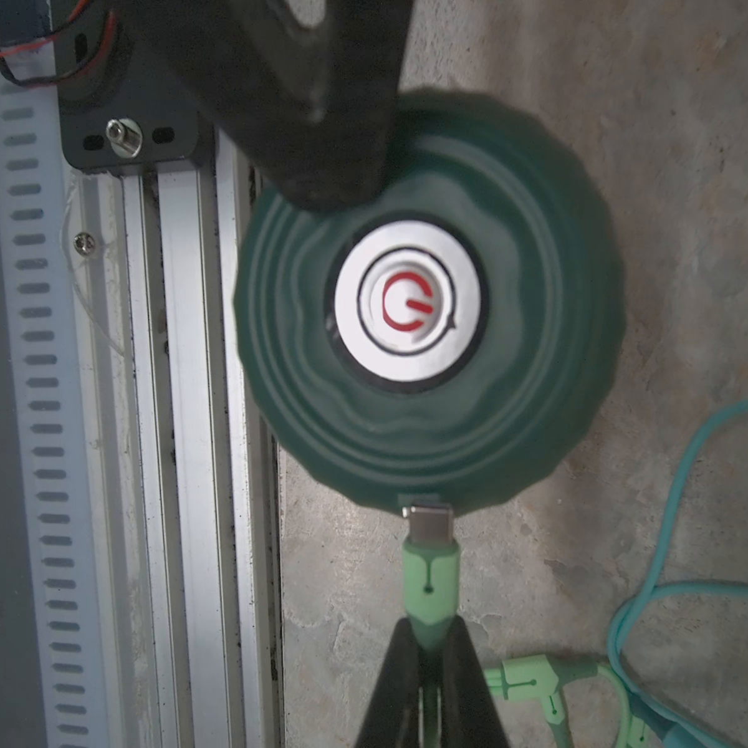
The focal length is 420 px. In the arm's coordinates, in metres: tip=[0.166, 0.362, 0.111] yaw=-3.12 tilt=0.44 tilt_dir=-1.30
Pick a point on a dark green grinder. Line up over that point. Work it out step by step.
Dark green grinder: at (429, 421)
Going straight down, the gripper lands at: (454, 507)
Error right in the image ≈ 0.002 m
Error up in the image ≈ 0.047 m
Image right, in the arm's axes = (cos(yaw), sin(yaw)) = (cos(-3.12), sin(-3.12)) = (-1.000, -0.022)
Image up, in the arm's axes = (-sin(yaw), cos(yaw)) = (0.022, -1.000)
Move = error right × image right + error up × image up = 0.002 × (-1.000, -0.022) + 0.047 × (0.022, -1.000) = (-0.001, -0.047) m
Goal = tip + move = (0.166, 0.362) + (-0.001, -0.047) = (0.165, 0.315) m
Length of the move = √((-0.001)² + (-0.047)²) = 0.047 m
Lined up before the move (within 0.02 m)? 0.047 ≥ 0.02, so no
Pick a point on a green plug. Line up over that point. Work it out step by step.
Green plug: at (432, 570)
Going straight down, the gripper lands at: (454, 507)
Error right in the image ≈ 0.002 m
Error up in the image ≈ 0.021 m, ignoring height (the point only appears below the landing spot because of the viewpoint)
Image right, in the arm's axes = (cos(yaw), sin(yaw)) = (cos(-3.12), sin(-3.12)) = (-1.000, -0.022)
Image up, in the arm's axes = (-sin(yaw), cos(yaw)) = (0.022, -1.000)
Move = error right × image right + error up × image up = 0.002 × (-1.000, -0.022) + 0.021 × (0.022, -1.000) = (-0.002, -0.021) m
Goal = tip + move = (0.166, 0.362) + (-0.002, -0.021) = (0.164, 0.341) m
Length of the move = √((-0.002)² + (-0.021)²) = 0.021 m
Lined up before the move (within 0.02 m)? 0.021 ≥ 0.02, so no
